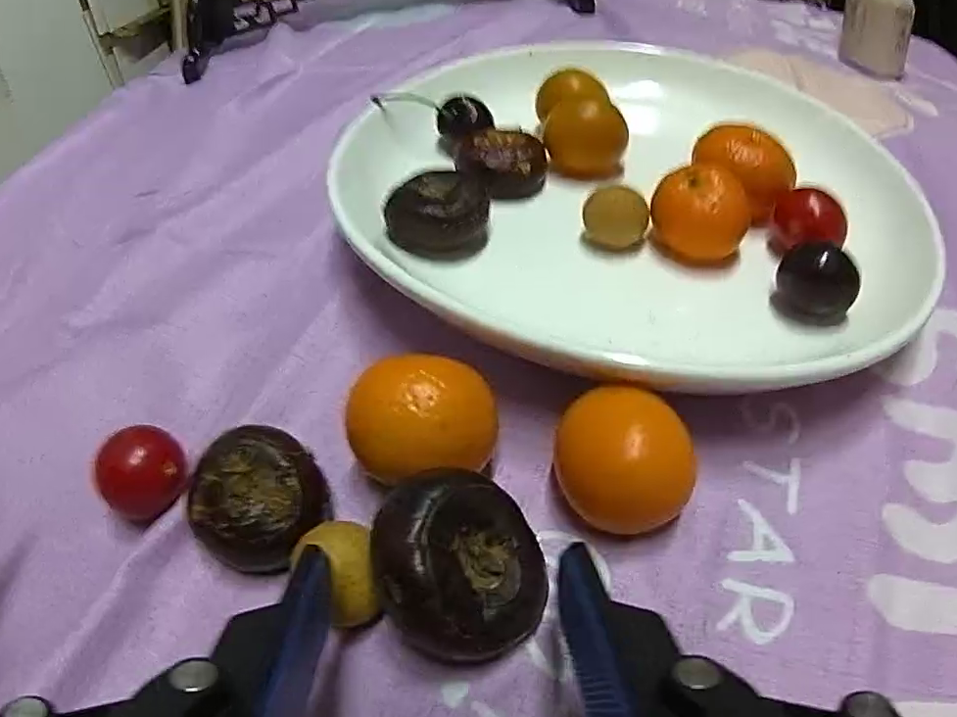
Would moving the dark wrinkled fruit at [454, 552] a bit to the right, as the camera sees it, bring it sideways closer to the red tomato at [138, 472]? no
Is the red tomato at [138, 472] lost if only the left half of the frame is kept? no
